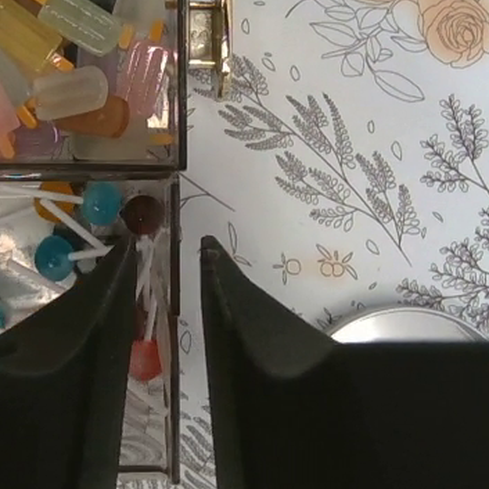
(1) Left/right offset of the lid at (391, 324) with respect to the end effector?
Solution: right 8 centimeters
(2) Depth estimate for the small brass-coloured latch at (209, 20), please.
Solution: 20 centimeters
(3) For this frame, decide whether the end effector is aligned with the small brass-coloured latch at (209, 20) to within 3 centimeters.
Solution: yes
